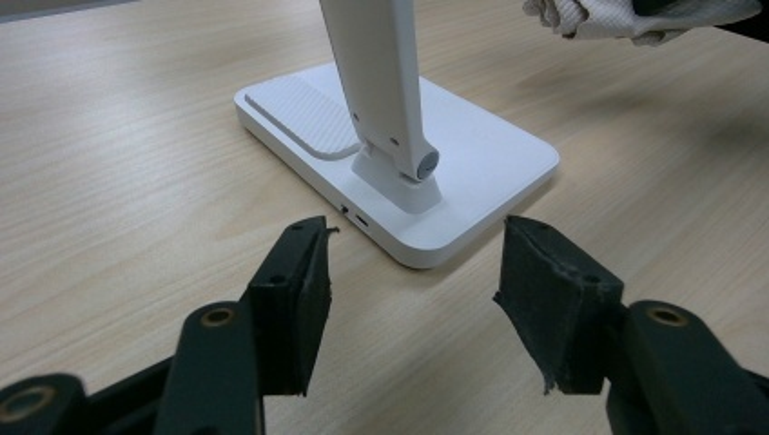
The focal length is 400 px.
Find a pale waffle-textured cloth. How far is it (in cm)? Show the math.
Pixel: (577, 19)
Endpoints: (543, 22), (731, 22)
Apparent size = 731 - 543 = 188 px
Physical size ≈ 11.0 cm
Depth = focal length * physical size / apparent size = 400 * 11.0 / 188 = 23.4 cm
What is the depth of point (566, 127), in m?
0.266
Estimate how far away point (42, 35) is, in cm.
33.6
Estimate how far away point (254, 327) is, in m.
0.072
